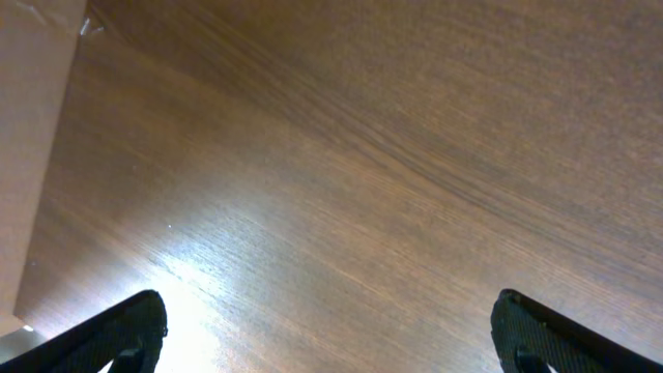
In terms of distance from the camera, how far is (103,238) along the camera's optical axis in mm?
378

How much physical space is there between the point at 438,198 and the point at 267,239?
16.1 centimetres

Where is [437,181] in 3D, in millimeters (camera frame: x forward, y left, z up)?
(272, -85, 5)

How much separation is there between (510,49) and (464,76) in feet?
0.118

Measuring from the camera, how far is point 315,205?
0.995 ft

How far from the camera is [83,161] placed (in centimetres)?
37.2

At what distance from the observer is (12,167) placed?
0.378 m

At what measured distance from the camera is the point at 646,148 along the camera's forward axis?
23.1cm

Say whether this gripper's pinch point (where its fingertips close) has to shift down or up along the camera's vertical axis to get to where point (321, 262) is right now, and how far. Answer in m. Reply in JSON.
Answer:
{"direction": "down", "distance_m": 0.035}

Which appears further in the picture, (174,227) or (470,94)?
(174,227)

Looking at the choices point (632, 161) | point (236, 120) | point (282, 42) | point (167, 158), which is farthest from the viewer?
point (167, 158)

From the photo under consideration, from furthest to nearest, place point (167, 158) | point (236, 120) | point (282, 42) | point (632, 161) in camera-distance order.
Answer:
point (167, 158) > point (236, 120) > point (282, 42) > point (632, 161)

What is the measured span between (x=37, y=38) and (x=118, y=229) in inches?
8.11

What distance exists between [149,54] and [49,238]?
262mm

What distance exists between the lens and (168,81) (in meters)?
0.329

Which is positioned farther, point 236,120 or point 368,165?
point 236,120

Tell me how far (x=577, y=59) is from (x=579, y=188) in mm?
92

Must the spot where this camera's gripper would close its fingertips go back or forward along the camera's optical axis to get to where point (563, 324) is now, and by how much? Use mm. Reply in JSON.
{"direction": "back", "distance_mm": 24}

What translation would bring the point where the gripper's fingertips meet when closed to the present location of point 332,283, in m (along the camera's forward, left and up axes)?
(0.213, 0.000, -0.054)

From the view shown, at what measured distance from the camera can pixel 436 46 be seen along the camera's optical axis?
10.23 inches

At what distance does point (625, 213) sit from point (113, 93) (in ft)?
1.538

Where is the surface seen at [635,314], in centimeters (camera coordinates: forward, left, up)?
(24.6, -22.3, -9.4)

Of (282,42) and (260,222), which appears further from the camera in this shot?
(260,222)

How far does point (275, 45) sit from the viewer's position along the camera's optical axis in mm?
295

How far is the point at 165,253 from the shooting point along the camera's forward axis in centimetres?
35.6

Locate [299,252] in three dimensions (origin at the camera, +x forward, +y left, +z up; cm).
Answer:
(31.3, 3.1, -6.0)

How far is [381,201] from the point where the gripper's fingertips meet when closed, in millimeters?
197
